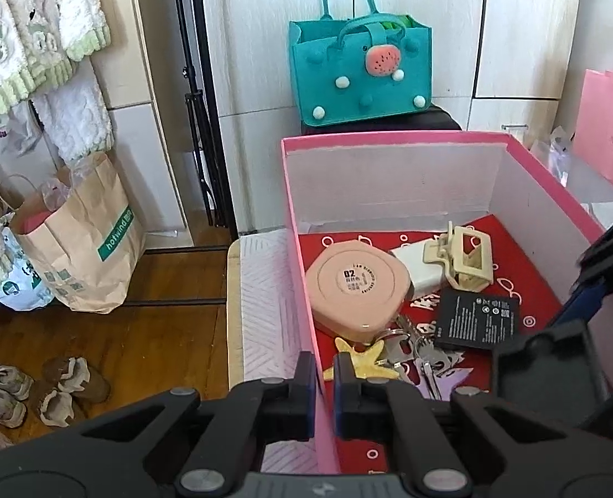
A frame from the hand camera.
From the camera's point of view, is the surface at column 211, row 63 more than 70 inches away? Answer yes or no. -> No.
I want to know how far the surface at column 127, row 81 is from the surface at column 602, row 162. [inches] Reply in plain English. -> In the real scene, the surface at column 127, row 81 and the surface at column 602, row 162 are separated by 50.3 inches, point to point.
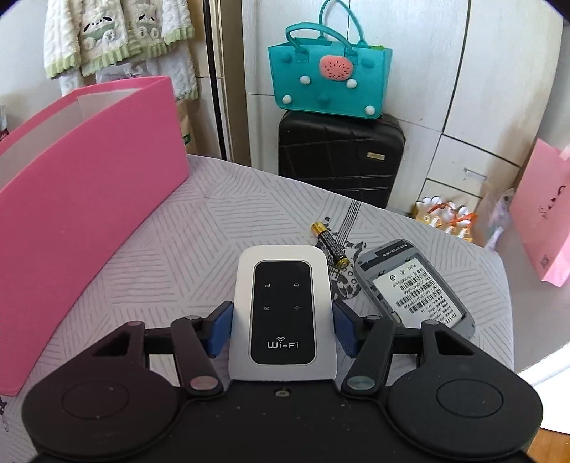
From the camera's point of view, is the surface at column 166, row 298 more than 3 inches away? Answer yes or no. -> Yes.
I want to know how far the surface at column 166, row 298 is from the surface at column 262, row 145. [inches] Reply in plain English. -> In the real scene, the surface at column 166, row 298 and the surface at column 262, row 145 are separated by 37.6 inches, point to point.
